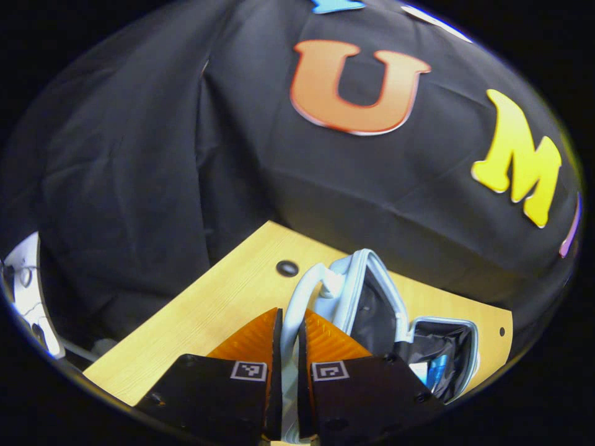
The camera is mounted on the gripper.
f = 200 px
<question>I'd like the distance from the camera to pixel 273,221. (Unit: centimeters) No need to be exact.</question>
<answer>56 centimeters.</answer>
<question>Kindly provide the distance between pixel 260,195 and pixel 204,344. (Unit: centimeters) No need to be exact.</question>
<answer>Around 42 centimeters.</answer>
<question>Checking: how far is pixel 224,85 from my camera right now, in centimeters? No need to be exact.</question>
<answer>Looks like 32 centimeters.</answer>
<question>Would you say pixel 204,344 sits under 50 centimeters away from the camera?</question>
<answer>Yes.</answer>
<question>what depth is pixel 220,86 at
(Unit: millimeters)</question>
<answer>About 323 millimeters from the camera.</answer>
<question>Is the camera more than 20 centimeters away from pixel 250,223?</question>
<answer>Yes.</answer>
